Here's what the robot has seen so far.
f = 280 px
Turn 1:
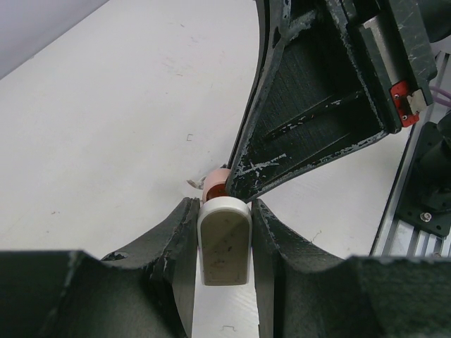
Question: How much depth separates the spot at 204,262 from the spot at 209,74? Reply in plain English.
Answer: Around 391 mm deeper.

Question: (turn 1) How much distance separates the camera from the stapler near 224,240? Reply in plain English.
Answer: 131 mm from the camera.

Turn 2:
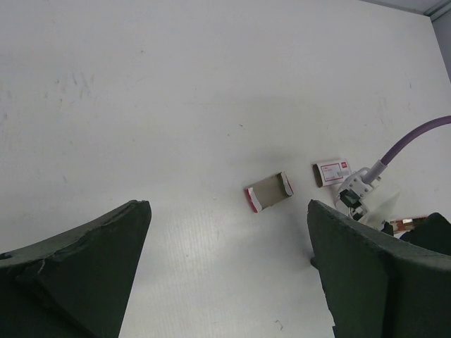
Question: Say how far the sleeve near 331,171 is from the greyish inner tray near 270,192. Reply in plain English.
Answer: That's roughly 120 mm.

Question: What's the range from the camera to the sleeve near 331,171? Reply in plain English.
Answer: Around 457 mm.

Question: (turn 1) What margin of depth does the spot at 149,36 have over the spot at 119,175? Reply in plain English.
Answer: By about 155 mm.

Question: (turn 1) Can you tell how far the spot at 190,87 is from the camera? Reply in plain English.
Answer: Its depth is about 512 mm.

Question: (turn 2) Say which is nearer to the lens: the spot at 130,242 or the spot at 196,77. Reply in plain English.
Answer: The spot at 130,242 is closer.

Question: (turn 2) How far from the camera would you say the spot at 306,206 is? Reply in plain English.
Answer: Around 438 mm.

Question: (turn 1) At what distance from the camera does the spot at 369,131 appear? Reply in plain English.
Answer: Roughly 131 mm.

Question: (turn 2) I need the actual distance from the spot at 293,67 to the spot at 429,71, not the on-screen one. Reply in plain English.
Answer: Around 404 mm.

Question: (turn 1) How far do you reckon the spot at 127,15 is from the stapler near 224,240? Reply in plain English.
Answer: Around 654 mm.

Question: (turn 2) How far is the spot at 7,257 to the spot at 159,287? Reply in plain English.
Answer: 287 mm

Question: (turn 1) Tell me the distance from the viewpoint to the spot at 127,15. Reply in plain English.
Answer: Roughly 614 mm from the viewpoint.

